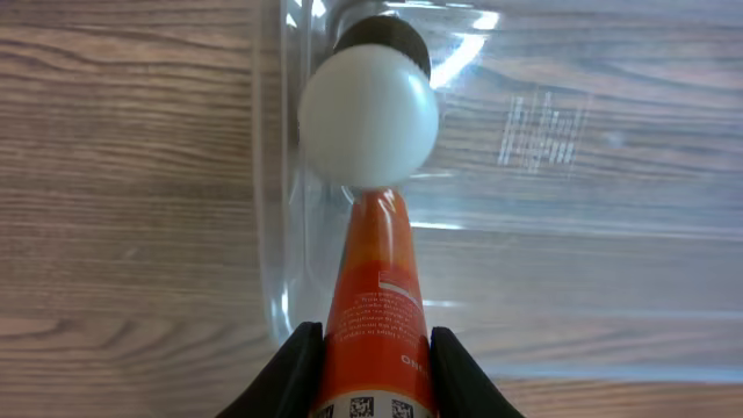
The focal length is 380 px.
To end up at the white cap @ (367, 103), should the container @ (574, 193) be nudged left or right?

Left

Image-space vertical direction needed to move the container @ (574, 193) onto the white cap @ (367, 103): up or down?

Up

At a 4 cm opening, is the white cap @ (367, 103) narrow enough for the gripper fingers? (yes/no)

Yes

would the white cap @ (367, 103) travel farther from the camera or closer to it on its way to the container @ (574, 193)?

Farther

